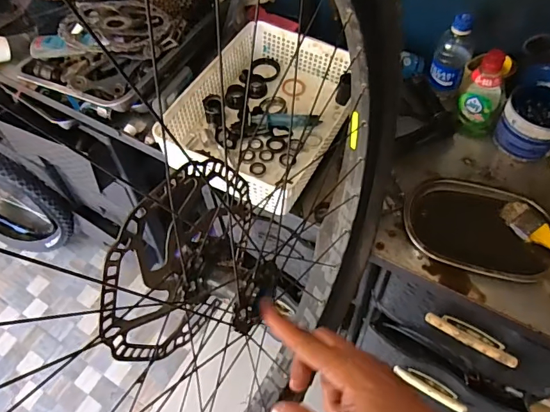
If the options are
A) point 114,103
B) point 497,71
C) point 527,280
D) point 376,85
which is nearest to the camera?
point 376,85

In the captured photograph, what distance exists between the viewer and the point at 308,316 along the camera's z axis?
0.64 meters

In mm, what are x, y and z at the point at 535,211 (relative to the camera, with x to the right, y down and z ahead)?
(389, 7, 661)

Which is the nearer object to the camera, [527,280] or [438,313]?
[527,280]

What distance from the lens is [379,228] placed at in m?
0.69

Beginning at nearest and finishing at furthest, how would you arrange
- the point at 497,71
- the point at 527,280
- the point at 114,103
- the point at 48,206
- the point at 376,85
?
the point at 376,85, the point at 527,280, the point at 497,71, the point at 114,103, the point at 48,206

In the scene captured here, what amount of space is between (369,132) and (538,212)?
1.019 feet

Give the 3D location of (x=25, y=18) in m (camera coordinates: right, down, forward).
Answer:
(-0.564, -0.426, 0.976)

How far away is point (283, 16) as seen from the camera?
92.0cm

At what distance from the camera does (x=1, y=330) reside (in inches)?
59.01

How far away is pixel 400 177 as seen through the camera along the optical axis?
759 millimetres

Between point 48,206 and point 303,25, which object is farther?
point 48,206

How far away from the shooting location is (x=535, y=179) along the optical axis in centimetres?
71.4

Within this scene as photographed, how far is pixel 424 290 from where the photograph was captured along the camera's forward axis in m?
0.72

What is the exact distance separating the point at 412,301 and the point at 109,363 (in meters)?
1.08

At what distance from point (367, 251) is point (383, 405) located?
345mm

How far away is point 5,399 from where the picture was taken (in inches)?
54.49

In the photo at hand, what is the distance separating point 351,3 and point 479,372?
68.7 cm

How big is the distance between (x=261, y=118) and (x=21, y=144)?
655mm

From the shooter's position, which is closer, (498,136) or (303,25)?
(498,136)

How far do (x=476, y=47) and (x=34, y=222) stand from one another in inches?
65.11

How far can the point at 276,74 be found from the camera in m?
0.84

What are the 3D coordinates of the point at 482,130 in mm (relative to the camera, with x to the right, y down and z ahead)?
(369, -136, 782)
